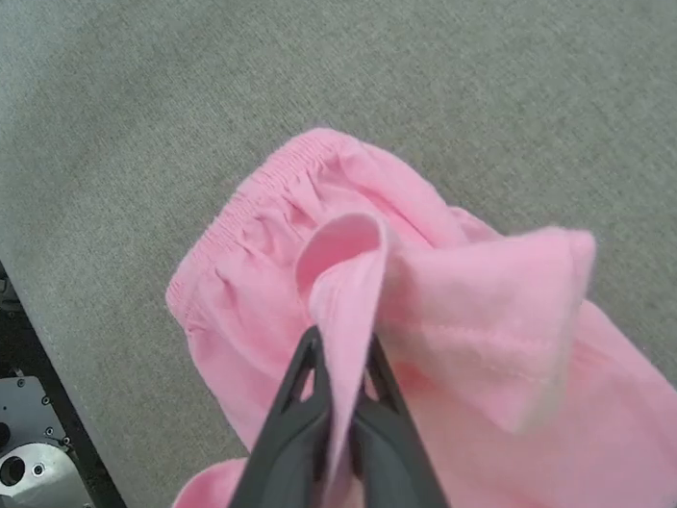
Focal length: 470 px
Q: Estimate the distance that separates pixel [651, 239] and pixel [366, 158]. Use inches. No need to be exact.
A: 5 inches
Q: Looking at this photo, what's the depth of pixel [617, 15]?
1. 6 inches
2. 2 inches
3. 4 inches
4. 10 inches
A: 4
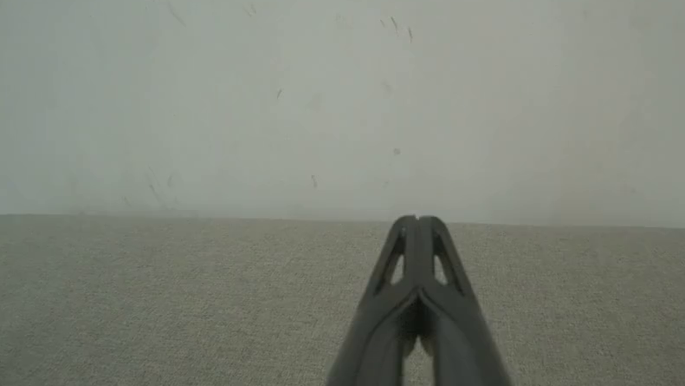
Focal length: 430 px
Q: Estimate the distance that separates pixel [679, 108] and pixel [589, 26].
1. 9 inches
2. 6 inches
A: 2
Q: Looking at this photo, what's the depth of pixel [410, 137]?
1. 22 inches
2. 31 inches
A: 1
